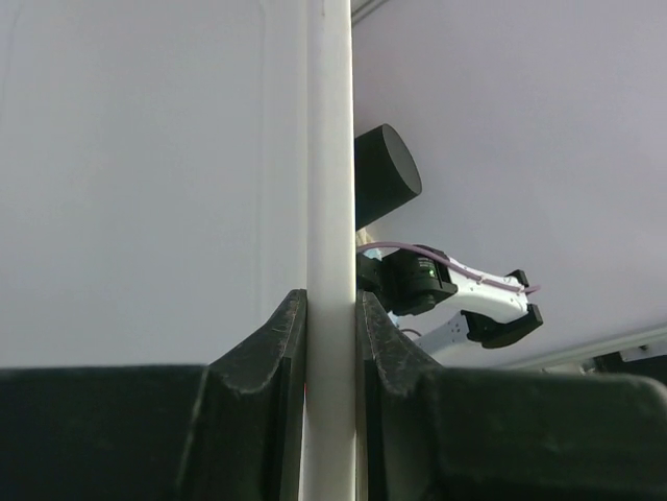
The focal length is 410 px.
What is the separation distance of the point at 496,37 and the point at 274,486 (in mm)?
1070

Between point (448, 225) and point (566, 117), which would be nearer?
point (566, 117)

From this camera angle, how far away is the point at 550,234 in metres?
1.000

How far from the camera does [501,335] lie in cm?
66.0

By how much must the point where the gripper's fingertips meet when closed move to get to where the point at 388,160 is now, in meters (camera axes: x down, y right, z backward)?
(-0.216, 0.121, -0.733)

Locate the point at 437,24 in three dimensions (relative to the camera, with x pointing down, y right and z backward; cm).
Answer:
(-53.9, 24.6, -95.8)

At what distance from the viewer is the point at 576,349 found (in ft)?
3.342

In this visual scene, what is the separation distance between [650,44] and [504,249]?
516mm

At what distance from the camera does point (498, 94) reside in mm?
950

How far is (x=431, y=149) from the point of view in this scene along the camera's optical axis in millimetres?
1047

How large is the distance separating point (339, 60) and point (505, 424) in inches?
5.48

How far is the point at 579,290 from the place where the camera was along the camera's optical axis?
1.019 meters

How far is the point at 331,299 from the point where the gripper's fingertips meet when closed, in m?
0.022

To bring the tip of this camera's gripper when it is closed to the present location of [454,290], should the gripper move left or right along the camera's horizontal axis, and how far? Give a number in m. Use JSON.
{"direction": "right", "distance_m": 0.162}

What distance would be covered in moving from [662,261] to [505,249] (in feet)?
1.098

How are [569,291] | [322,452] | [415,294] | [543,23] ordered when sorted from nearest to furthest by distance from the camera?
[322,452]
[415,294]
[543,23]
[569,291]

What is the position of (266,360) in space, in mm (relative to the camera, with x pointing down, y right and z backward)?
(22, -14, -83)

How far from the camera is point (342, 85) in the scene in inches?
5.61

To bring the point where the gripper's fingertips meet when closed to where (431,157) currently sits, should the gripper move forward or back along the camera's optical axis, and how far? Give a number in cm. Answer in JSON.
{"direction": "forward", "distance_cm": 90.3}

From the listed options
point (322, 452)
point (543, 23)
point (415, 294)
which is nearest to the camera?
point (322, 452)

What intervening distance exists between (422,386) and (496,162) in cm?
105.9

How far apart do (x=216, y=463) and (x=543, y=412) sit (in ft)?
0.098

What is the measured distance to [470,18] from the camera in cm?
92.8

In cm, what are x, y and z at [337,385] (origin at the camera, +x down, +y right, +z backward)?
(4.0, 0.1, -12.1)

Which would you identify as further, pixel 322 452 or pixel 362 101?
pixel 362 101

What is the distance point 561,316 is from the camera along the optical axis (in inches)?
41.60

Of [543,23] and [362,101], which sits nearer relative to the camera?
[543,23]
